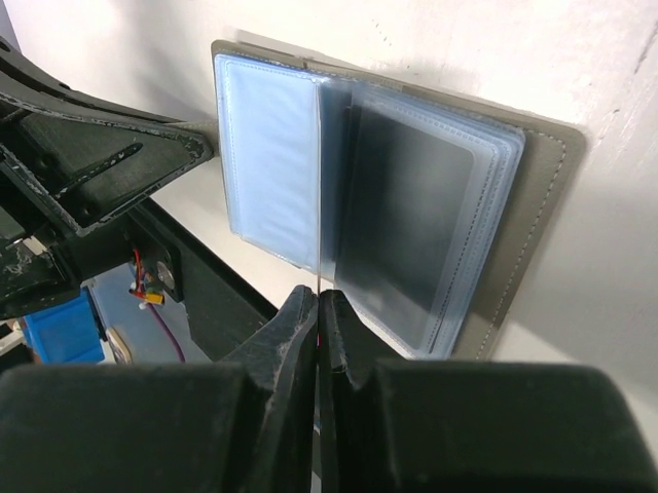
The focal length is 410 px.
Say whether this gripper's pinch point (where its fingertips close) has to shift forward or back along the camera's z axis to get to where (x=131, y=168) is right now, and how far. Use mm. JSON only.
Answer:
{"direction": "forward", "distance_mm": 57}

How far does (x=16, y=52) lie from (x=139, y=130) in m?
0.080

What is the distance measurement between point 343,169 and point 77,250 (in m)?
0.314

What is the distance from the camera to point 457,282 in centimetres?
13.7

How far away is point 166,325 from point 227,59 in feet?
1.297

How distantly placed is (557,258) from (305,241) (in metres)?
0.098

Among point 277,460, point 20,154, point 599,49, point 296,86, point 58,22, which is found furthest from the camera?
point 58,22

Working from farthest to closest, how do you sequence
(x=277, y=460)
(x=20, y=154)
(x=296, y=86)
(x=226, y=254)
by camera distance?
1. (x=226, y=254)
2. (x=20, y=154)
3. (x=296, y=86)
4. (x=277, y=460)

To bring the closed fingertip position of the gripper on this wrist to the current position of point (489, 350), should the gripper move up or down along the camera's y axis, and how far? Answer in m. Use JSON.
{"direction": "down", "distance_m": 0.022}

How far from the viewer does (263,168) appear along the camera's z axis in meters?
0.175

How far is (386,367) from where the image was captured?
0.034 metres

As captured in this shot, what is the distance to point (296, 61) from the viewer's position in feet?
0.527

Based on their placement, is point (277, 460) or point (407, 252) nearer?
point (277, 460)

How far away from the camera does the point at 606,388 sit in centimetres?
3.3

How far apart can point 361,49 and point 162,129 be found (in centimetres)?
11.5

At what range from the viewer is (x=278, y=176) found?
171mm

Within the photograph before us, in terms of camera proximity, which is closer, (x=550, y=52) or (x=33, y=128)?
(x=550, y=52)

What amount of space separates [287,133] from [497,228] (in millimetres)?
85

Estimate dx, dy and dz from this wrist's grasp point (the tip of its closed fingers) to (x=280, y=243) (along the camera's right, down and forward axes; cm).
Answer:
(-1.9, -1.8, 4.1)

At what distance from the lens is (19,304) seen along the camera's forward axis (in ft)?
1.074

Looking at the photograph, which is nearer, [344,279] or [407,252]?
[407,252]

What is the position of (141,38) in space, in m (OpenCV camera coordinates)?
(-0.115, -0.127, 0.247)

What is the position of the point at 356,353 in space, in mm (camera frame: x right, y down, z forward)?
(6, 23, 82)

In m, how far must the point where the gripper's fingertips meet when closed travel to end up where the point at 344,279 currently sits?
0.039

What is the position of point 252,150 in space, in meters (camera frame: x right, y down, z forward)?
(-0.032, -0.040, 0.175)

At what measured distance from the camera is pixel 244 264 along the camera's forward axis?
274 mm

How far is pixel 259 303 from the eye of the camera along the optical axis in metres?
0.288
